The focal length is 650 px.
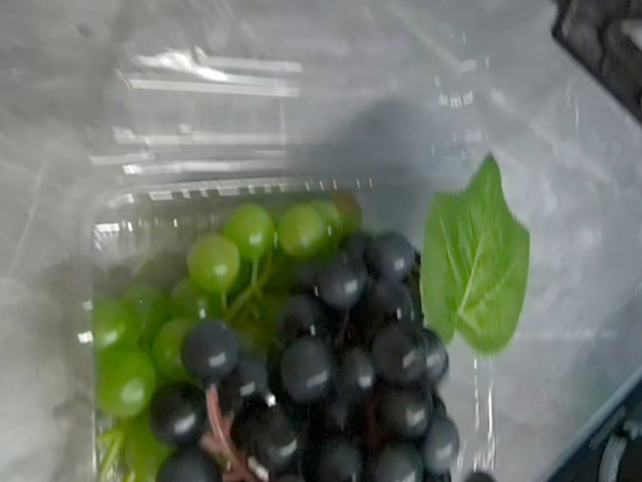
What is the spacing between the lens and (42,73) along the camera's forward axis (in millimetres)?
226

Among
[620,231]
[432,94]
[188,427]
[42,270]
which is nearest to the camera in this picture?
[188,427]

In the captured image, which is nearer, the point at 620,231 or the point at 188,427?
the point at 188,427

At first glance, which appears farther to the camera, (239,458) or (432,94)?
(432,94)

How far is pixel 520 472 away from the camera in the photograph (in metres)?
0.370

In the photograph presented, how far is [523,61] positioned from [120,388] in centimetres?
27.8

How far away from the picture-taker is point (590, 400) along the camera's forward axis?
408 millimetres

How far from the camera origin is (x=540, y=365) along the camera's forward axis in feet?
1.245

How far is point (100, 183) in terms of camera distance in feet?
0.783

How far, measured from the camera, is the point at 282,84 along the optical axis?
0.910 feet

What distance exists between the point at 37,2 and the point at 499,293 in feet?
0.674

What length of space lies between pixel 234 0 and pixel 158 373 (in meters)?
0.140

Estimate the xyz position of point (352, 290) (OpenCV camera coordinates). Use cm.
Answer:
(1.2, 1.4, 22.4)

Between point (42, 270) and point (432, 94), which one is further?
point (432, 94)

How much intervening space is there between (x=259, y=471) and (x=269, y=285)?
0.186 ft

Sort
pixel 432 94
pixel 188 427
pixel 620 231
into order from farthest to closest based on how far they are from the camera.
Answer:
1. pixel 620 231
2. pixel 432 94
3. pixel 188 427

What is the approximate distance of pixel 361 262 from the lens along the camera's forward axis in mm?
231

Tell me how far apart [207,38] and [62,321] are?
111 millimetres

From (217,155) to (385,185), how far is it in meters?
0.088

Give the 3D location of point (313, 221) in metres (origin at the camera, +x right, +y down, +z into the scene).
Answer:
(-0.001, -0.008, 0.235)

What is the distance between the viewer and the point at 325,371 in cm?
21.0

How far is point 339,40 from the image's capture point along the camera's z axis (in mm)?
293

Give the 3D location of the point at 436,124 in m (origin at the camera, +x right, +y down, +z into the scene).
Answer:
(0.061, -0.058, 0.328)
